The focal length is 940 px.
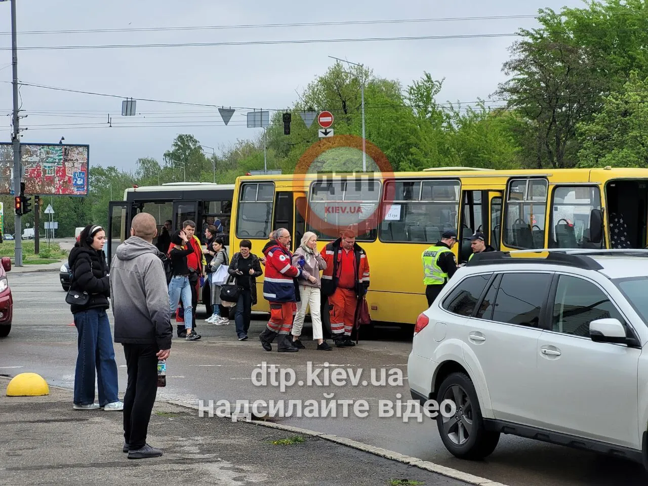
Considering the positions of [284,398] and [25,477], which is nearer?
[25,477]

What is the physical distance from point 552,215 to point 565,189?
16.7 inches

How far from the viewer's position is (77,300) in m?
8.93

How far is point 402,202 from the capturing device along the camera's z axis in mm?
15992

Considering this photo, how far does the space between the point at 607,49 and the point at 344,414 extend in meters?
55.3

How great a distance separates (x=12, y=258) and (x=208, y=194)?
36.9 meters

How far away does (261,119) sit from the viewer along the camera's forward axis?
42500mm

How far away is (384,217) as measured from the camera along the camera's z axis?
16.2m

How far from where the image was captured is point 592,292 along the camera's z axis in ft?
20.6

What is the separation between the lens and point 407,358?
13.6 metres

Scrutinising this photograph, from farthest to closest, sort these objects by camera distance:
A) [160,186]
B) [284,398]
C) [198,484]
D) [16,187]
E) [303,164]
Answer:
[303,164] > [16,187] > [160,186] > [284,398] > [198,484]

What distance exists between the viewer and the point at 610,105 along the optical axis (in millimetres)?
45094

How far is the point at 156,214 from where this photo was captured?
25484mm

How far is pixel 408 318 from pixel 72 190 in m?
50.3

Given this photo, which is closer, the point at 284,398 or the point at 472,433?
the point at 472,433

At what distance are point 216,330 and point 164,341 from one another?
10.6 m

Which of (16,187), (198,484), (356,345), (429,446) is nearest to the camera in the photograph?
(198,484)

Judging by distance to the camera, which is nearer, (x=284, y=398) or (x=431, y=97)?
(x=284, y=398)

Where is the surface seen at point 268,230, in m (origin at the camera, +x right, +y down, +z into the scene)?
(-1.06, -0.24, 17.98)

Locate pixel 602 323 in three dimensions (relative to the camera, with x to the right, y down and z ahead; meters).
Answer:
(1.71, 0.49, 5.79)

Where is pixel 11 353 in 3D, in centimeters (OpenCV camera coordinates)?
(-469, 166, 1412)

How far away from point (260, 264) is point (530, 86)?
125 ft

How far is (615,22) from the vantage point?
59250 millimetres
